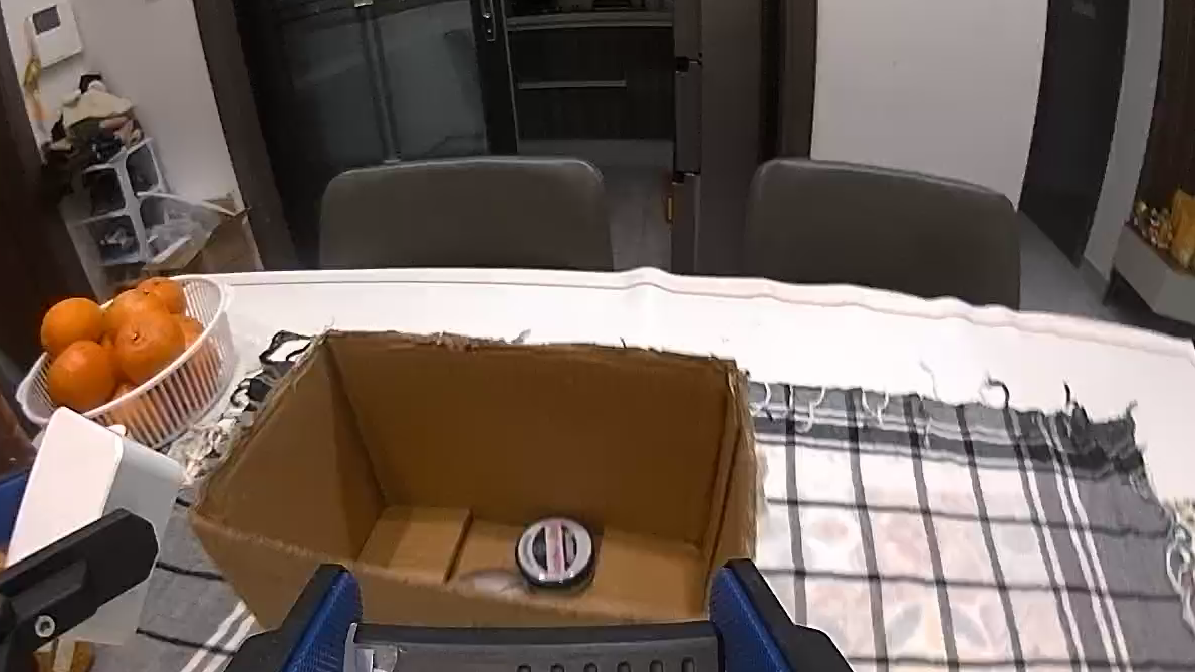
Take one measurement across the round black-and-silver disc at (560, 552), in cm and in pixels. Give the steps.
True size ≈ 4.9 cm
Endpoints: (514, 552), (595, 552)
Size in pixels = 595 − 514 = 81 px
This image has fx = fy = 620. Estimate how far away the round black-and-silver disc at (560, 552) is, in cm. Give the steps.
Depth = focal length × true size / size in pixels = 620 × 4.9 / 81 = 37.5 cm
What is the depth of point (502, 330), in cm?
59.8
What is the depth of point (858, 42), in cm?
104.1
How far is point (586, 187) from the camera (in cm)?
65.4
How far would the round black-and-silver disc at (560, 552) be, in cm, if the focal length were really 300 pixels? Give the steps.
Depth = focal length × true size / size in pixels = 300 × 4.9 / 81 = 18.1 cm
